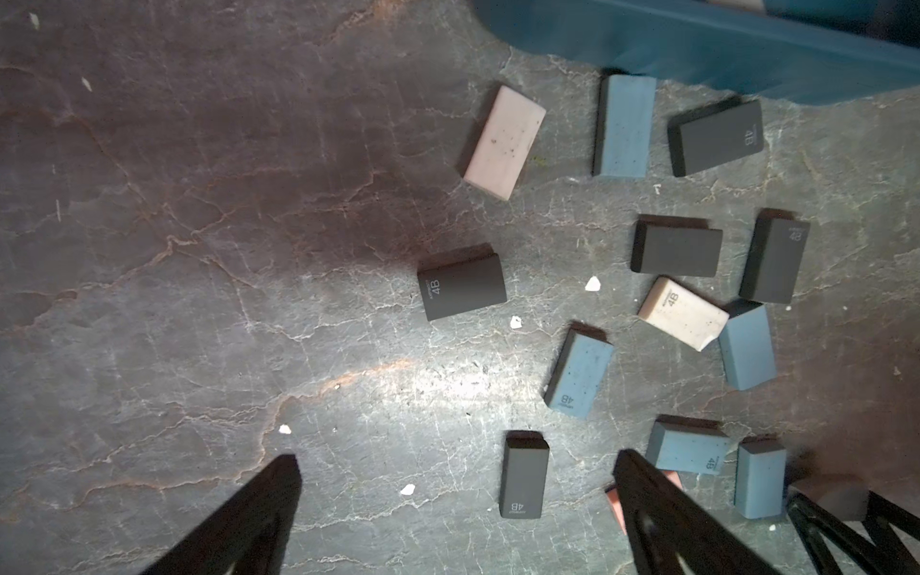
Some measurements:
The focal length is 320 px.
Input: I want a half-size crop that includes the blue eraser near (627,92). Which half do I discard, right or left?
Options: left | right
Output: left
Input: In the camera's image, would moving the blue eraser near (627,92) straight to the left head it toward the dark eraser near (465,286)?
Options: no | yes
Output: yes
